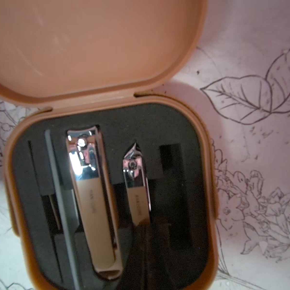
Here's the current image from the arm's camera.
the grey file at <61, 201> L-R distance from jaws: 45mm left.
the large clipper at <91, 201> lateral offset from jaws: 28mm left.
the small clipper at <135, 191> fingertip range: 28mm.
